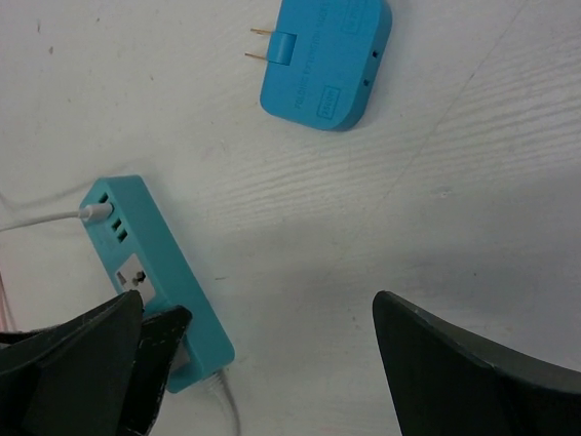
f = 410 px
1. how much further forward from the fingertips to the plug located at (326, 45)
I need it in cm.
Roughly 11.0 centimeters.
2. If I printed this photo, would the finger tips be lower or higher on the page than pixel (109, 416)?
Higher.
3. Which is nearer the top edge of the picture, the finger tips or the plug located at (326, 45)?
The plug located at (326, 45).
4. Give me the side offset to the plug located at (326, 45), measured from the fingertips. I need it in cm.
Right by 3.2 centimeters.
